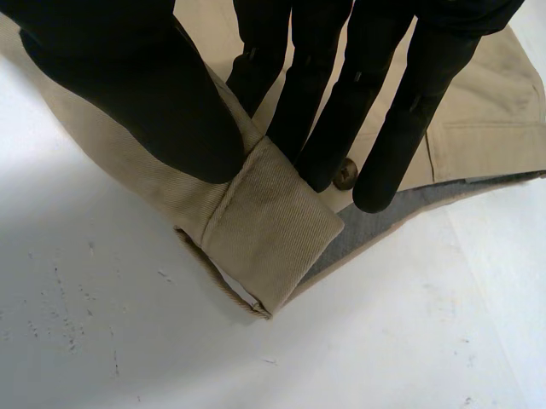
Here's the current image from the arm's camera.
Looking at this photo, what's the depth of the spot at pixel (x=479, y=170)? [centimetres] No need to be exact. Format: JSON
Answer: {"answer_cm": 27}
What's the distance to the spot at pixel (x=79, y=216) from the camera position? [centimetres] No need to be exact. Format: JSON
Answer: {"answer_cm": 14}
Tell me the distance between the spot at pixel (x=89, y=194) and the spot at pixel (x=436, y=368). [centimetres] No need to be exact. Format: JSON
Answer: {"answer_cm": 21}
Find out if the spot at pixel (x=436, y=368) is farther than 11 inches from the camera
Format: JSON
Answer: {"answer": false}
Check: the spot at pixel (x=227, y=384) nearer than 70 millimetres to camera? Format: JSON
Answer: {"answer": false}
